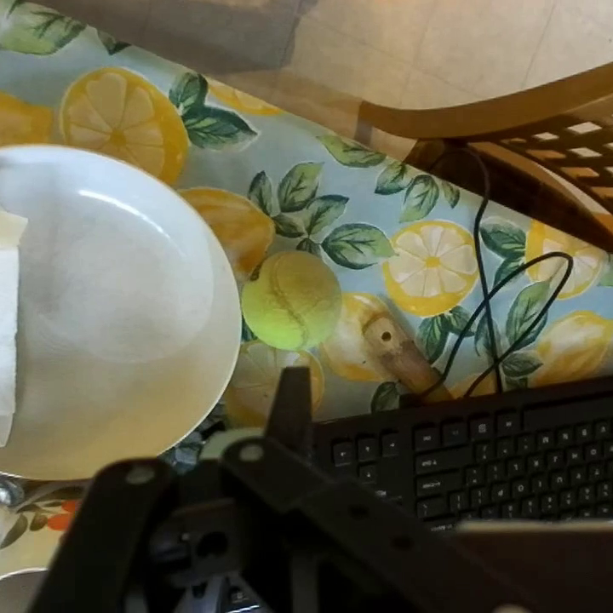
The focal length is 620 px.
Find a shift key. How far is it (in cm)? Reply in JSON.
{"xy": [443, 461], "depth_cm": 48.8}
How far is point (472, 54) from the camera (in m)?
1.185
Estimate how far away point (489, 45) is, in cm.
119.0
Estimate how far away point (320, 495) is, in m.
0.094
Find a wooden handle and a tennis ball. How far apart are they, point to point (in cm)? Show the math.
Wooden handle: pixel (404, 353), depth: about 48.5 cm
Tennis ball: pixel (291, 299), depth: about 45.3 cm
Offset in the image plane: about 9.4 cm
Depth offset = 48.5 - 45.3 = 3.2 cm
Straight-line distance = sqrt(offset in the image plane^2 + depth offset^2) = sqrt(9.4^2 + 3.2^2) = 9.9 cm
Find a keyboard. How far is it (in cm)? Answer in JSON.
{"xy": [541, 464], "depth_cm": 51.8}
